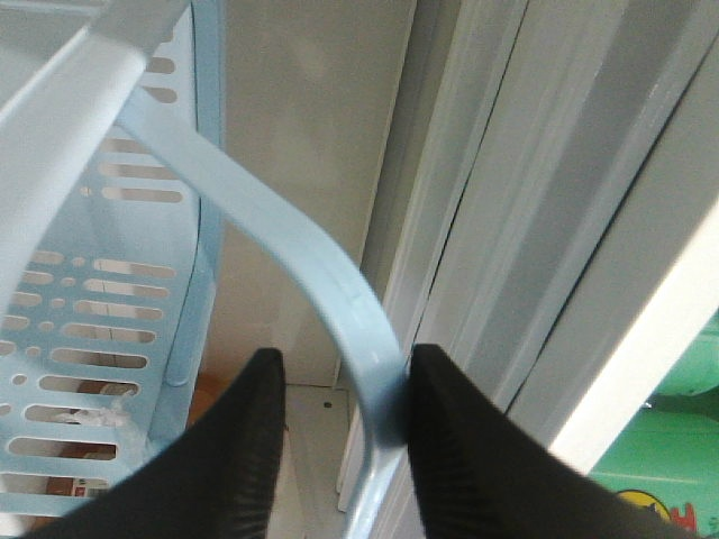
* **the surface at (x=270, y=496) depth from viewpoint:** 9.9cm
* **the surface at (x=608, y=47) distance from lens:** 15.4cm
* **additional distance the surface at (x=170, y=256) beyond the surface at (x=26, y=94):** 22.8cm
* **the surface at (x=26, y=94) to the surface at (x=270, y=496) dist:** 9.0cm
